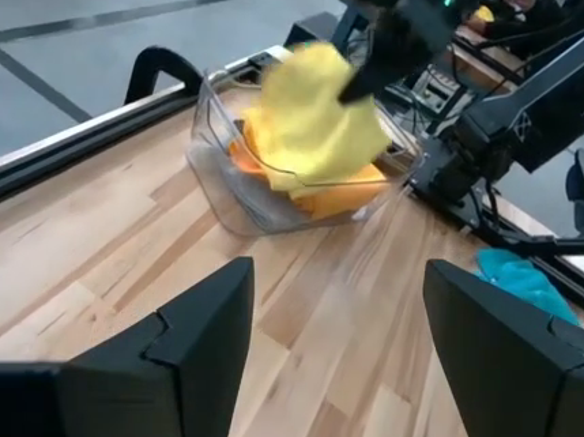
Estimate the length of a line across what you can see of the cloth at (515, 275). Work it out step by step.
Physical size ≈ 13.4 cm
Edge pixels: (477, 255), (567, 302)
Size in pixels = √((567 − 477)² + (302 − 255)²) = 102 px
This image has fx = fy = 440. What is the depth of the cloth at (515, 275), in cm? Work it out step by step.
Distance from the camera = focal length × physical size / size in pixels = 440 × 13.4 / 102 = 57.8 cm
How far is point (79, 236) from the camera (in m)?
0.381
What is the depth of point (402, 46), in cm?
41.1
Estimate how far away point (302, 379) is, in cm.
38.2
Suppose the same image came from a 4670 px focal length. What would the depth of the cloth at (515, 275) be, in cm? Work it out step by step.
Distance from the camera = focal length × physical size / size in pixels = 4670 × 13.4 / 102 = 613.5 cm
